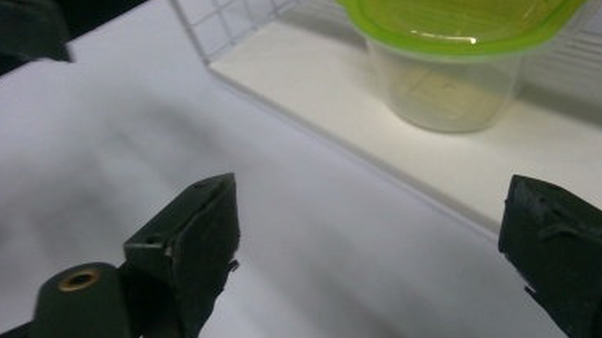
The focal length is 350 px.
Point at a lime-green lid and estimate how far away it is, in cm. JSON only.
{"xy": [426, 29], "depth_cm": 15.3}
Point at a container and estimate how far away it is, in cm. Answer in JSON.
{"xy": [452, 36], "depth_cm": 14.7}
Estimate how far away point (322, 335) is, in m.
0.15
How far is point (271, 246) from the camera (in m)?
0.18
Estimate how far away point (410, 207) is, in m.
0.18
